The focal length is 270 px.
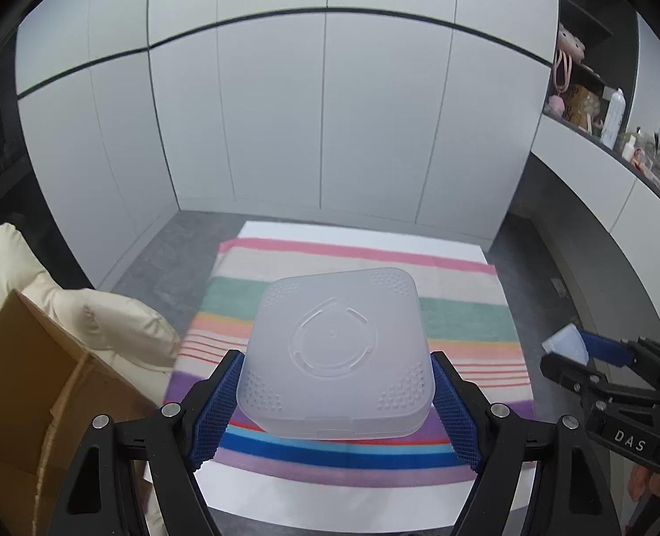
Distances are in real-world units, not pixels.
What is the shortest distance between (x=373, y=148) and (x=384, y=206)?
290 mm

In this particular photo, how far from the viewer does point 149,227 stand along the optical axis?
1233mm

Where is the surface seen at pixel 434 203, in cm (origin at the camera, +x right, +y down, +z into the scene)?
(48.0, -30.2, 117.0)

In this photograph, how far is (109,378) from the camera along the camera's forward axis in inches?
7.57

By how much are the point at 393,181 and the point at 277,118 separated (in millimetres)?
580

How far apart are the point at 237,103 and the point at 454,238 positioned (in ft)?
4.00

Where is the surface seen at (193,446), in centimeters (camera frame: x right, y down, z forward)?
(-3.9, 5.0, 5.7)

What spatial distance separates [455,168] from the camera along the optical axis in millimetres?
1027

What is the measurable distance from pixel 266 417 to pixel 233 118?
1.28m

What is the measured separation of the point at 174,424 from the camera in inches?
2.42

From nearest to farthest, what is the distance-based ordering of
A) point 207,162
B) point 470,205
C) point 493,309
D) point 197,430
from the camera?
point 197,430
point 493,309
point 470,205
point 207,162

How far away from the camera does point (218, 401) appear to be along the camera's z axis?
0.08m

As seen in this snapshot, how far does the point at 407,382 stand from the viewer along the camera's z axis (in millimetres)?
94

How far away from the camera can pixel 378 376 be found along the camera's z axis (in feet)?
0.32

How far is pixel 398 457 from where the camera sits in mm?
262

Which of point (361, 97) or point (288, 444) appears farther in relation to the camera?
point (361, 97)

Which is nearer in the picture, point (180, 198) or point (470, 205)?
point (470, 205)

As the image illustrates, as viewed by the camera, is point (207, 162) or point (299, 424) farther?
point (207, 162)

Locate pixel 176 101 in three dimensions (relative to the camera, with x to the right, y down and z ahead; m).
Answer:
(-0.758, -0.833, 0.995)

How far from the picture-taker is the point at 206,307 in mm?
413

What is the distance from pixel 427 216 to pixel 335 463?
1171 mm

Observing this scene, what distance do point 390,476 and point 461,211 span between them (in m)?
1.19

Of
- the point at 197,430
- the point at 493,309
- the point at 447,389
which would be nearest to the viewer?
the point at 197,430
